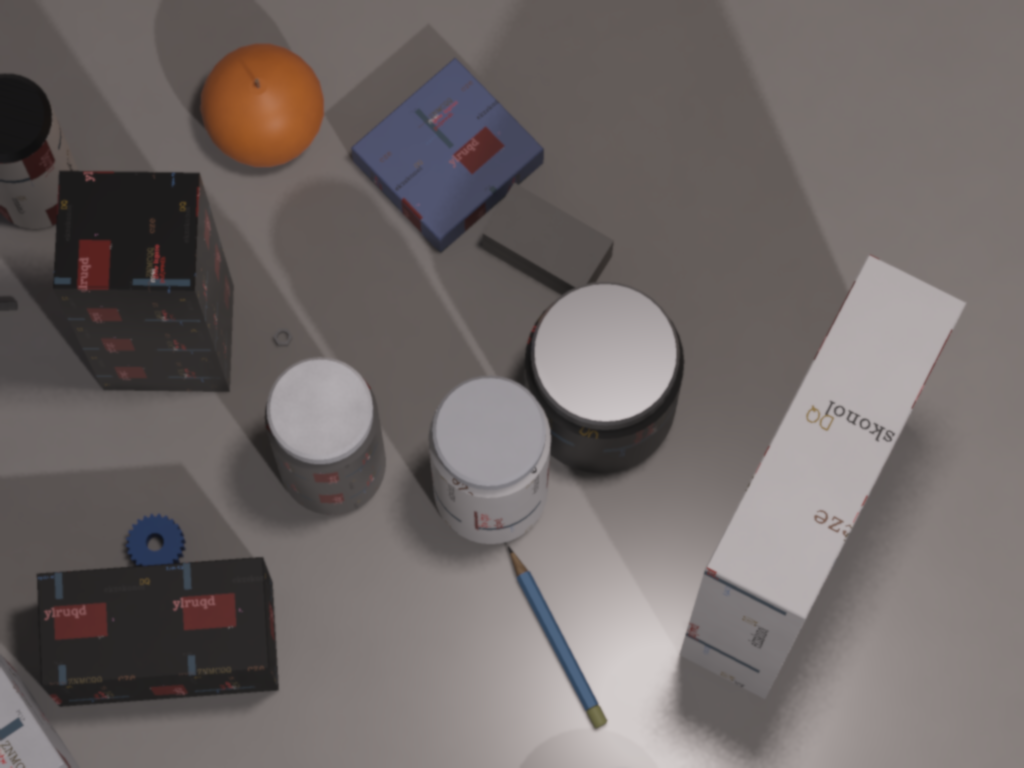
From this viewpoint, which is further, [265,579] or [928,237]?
[928,237]

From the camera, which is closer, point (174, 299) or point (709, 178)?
point (174, 299)

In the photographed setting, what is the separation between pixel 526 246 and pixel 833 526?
349 millimetres

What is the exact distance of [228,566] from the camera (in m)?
1.807

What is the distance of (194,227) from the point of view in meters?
1.707

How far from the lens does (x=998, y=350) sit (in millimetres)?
1918

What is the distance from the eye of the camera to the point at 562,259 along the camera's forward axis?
189.7cm

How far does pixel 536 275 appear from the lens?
1.918 metres

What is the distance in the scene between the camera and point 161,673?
70.57 inches

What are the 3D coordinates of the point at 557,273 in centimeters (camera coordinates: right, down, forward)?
(2.6, -6.4, 189.5)

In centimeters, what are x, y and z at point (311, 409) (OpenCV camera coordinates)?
(-10.9, 1.4, 176.3)

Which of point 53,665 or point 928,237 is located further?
point 928,237

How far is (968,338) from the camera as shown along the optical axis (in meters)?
1.920

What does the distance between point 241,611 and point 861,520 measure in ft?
1.206

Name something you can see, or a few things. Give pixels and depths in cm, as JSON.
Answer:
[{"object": "box", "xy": [144, 279], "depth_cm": 170.1}, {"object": "gear", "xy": [150, 532], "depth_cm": 187.8}]

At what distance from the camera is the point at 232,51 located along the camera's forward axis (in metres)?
1.913

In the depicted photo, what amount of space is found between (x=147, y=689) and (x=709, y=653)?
0.316m

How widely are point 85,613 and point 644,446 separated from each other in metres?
0.330
